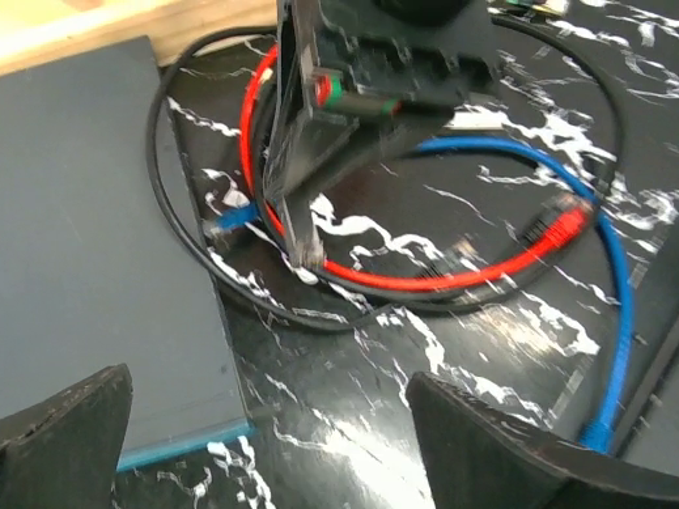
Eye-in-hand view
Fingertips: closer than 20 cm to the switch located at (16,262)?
No.
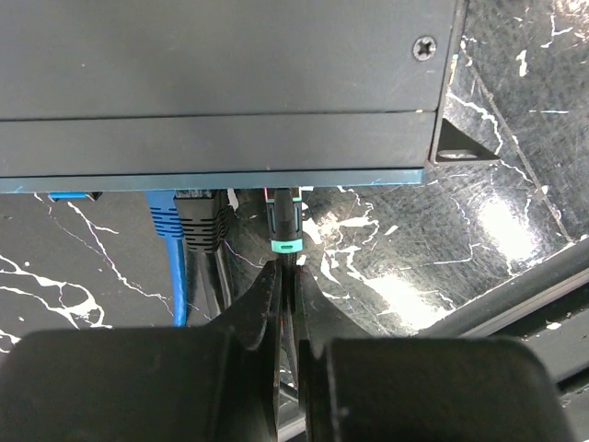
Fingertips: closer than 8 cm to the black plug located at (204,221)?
Yes.
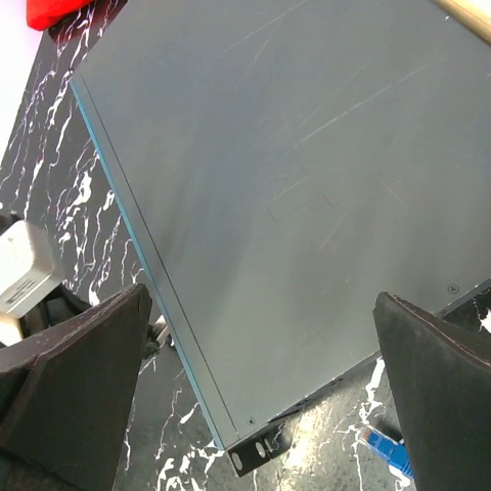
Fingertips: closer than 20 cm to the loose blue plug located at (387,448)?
Yes.
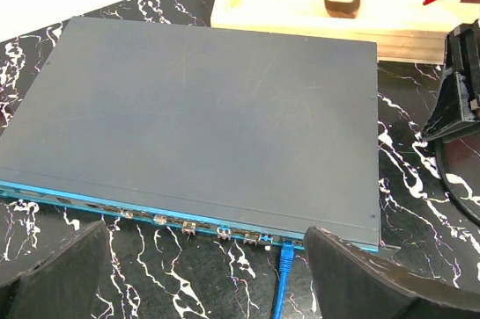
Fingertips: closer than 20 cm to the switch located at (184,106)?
No.
